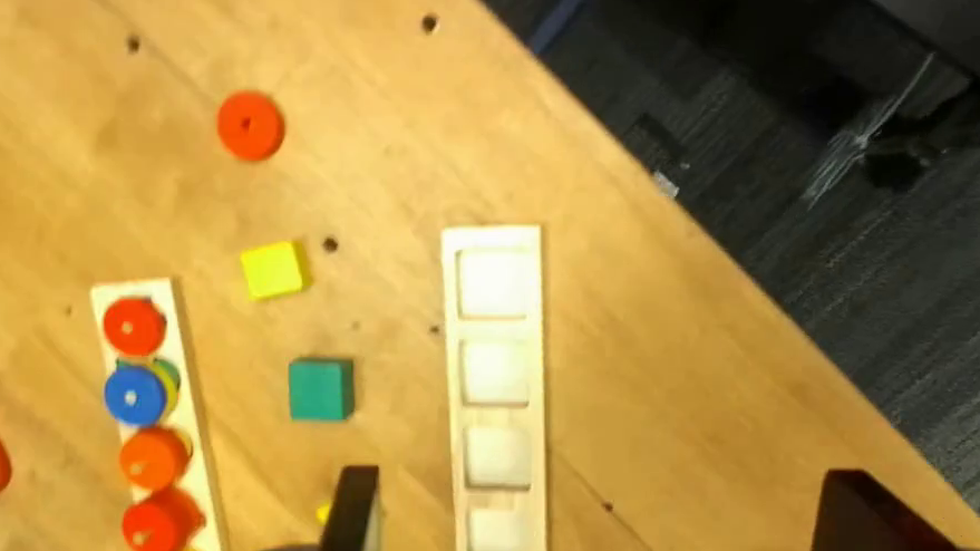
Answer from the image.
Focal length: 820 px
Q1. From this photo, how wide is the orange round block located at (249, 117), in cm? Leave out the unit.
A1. 3.8

